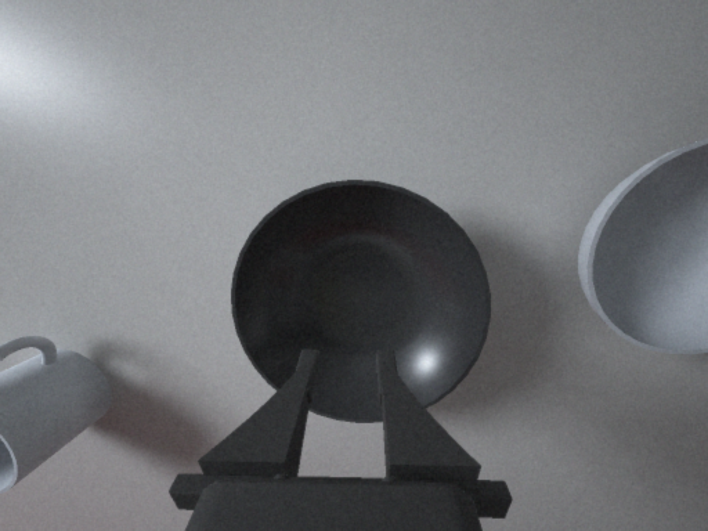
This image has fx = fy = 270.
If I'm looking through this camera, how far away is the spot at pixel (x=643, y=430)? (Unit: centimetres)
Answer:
23.9 centimetres
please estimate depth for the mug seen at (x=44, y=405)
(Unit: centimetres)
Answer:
23.2 centimetres
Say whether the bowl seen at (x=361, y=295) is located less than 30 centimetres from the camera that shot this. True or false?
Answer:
true
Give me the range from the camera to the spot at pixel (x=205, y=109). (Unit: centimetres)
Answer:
20.8 centimetres
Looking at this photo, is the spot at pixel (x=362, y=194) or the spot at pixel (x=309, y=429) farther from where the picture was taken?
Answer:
the spot at pixel (x=309, y=429)
